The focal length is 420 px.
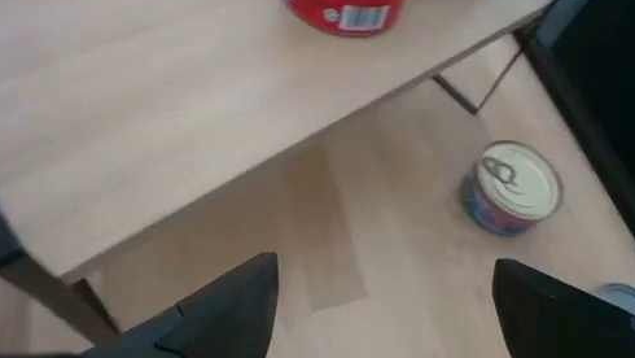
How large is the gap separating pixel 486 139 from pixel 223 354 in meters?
0.428

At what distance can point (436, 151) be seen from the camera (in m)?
0.423

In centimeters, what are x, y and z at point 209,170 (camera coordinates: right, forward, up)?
(-5.0, 20.0, 0.4)

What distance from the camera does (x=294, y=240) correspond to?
0.347 m

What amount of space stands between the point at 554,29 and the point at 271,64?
1541mm

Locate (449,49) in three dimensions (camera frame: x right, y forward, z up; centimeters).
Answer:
(8.9, 27.9, 8.6)

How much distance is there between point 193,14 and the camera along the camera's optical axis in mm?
253

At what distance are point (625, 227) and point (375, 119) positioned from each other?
28.4 cm

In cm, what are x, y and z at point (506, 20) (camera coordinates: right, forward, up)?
(14.2, 31.0, 12.0)

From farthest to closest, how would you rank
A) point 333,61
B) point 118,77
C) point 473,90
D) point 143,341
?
point 473,90 → point 333,61 → point 118,77 → point 143,341

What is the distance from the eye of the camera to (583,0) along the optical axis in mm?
1314

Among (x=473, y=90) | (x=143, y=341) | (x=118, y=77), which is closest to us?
(x=143, y=341)

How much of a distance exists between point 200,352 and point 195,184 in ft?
0.458

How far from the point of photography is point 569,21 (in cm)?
137.4

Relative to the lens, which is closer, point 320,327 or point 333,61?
point 333,61

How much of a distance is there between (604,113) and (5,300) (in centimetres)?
155.4

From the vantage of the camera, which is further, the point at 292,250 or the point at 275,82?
the point at 292,250

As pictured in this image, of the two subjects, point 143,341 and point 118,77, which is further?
point 118,77

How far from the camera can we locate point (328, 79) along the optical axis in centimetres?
24.4

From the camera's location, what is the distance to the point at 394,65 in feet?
0.855

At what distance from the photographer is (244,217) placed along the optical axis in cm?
35.2

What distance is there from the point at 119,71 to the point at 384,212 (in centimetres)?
23.6

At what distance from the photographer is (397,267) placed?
347 mm
